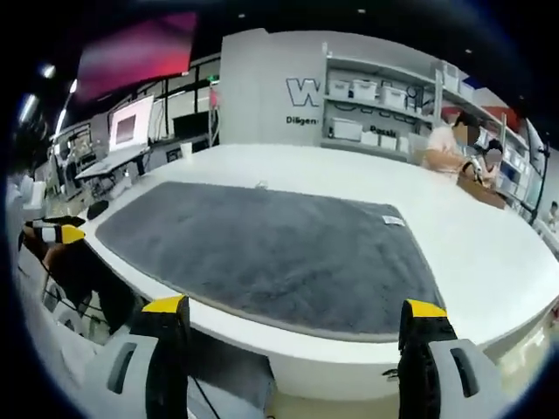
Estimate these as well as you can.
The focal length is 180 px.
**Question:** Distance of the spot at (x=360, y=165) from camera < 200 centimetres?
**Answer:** Yes.

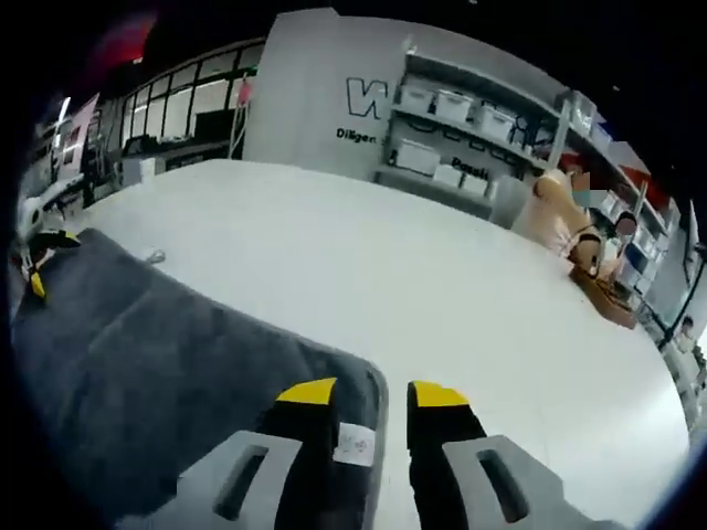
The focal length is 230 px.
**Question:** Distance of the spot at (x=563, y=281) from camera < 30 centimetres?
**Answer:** No.

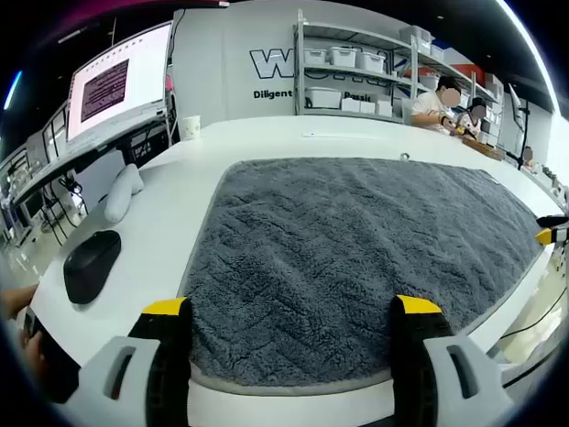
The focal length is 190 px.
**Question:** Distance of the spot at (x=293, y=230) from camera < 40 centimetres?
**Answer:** Yes.

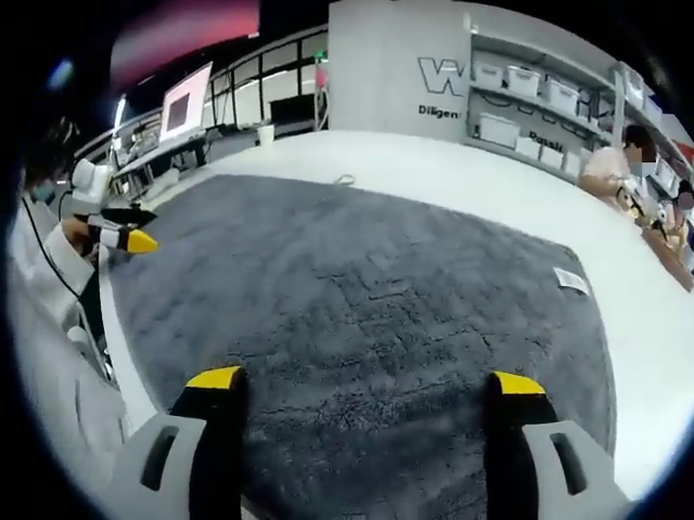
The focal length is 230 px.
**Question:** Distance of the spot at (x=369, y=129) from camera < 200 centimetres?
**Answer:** No.

